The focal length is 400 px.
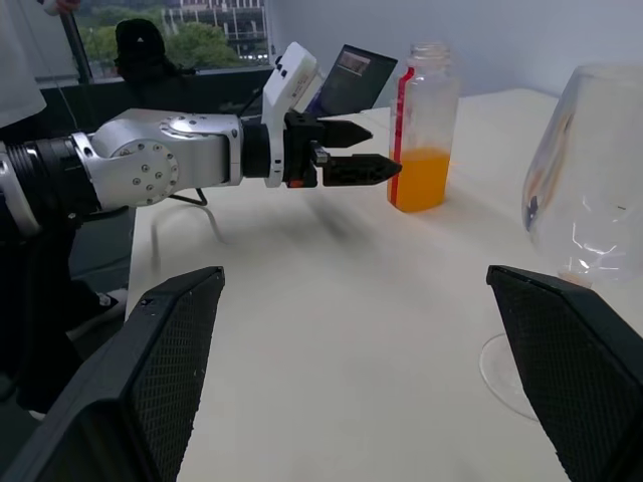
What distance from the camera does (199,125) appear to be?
33.7 cm

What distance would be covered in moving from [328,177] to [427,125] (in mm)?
118

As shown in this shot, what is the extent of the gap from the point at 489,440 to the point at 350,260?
0.187 meters

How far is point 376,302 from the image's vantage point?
1.044ft

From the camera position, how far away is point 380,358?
271mm

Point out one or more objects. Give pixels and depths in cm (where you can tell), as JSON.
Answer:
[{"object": "bottle", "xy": [424, 125], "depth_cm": 38.7}, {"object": "glass bowl", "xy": [588, 171]}]

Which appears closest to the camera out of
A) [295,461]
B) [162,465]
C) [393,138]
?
[162,465]

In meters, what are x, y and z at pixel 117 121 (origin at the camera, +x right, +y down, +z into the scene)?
(-0.160, -0.098, 0.318)

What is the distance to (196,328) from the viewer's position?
0.074 m

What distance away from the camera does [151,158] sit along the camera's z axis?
0.311m

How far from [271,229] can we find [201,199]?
0.371ft

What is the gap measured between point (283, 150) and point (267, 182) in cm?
3.6

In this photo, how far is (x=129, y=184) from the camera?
0.313m

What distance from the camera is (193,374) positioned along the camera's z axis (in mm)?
76

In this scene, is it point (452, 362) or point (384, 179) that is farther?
point (384, 179)

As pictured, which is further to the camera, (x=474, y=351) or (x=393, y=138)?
(x=393, y=138)

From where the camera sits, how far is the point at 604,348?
0.209 feet

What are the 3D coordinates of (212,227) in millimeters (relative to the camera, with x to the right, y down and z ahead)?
(-111, -15, 425)
